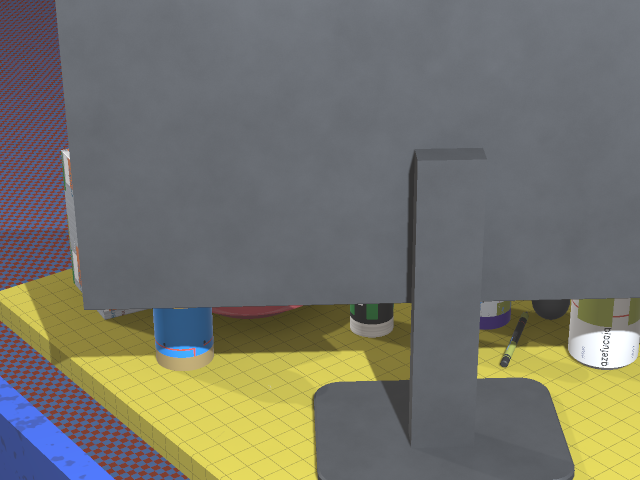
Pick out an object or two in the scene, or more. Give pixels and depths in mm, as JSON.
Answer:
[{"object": "pen", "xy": [514, 340], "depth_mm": 1383}]

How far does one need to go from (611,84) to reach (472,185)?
0.136m

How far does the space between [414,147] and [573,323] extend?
12.74 inches

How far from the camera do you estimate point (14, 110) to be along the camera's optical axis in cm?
459.2

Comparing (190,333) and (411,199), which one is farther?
(190,333)

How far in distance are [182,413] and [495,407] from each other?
0.288m

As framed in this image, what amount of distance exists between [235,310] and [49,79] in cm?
358.6

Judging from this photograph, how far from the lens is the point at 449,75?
1.092 m

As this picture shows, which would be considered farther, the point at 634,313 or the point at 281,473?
the point at 634,313

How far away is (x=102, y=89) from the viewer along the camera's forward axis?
108.8 cm

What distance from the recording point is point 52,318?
1.449 meters

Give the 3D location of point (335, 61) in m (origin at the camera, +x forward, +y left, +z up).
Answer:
(1.084, -0.012, 0.139)

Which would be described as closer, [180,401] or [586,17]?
[586,17]

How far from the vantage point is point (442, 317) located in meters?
1.155

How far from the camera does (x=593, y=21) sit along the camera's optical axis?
1077 mm

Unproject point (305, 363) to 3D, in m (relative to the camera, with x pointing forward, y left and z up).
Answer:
(1.361, 0.014, -0.121)

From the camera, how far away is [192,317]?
1328 millimetres

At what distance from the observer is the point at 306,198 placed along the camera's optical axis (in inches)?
44.64
